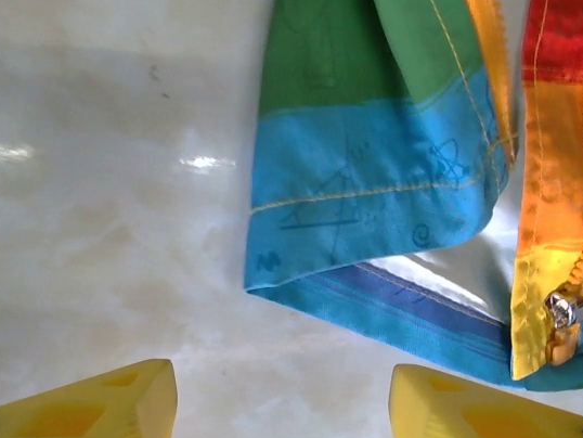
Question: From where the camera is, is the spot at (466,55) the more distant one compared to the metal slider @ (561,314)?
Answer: no

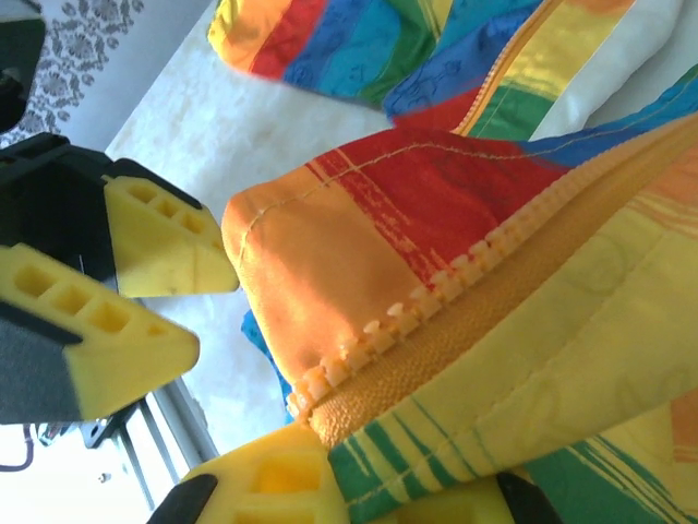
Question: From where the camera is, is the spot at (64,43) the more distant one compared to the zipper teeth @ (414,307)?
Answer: yes

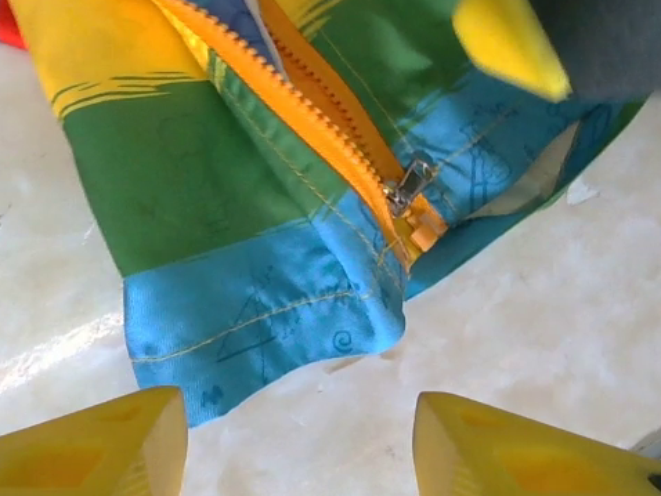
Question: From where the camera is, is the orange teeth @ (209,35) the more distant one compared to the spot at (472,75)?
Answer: no

